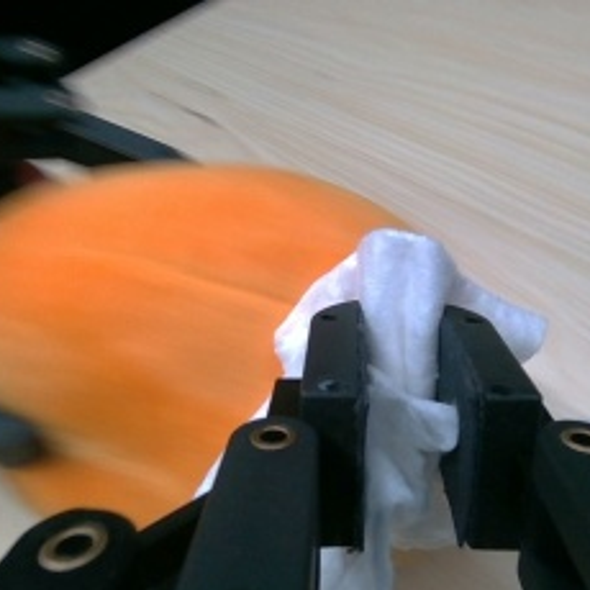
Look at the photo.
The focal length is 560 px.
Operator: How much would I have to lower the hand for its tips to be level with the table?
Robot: 9.2 centimeters.
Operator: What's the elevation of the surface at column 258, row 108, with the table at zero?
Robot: 0.0 centimeters.
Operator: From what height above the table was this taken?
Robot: 18.1 centimeters.
